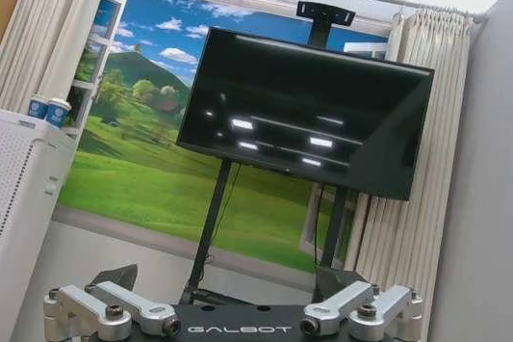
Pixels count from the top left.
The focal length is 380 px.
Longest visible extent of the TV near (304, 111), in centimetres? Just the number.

93.7

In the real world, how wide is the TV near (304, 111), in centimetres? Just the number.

55.4

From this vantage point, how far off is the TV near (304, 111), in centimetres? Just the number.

154.4

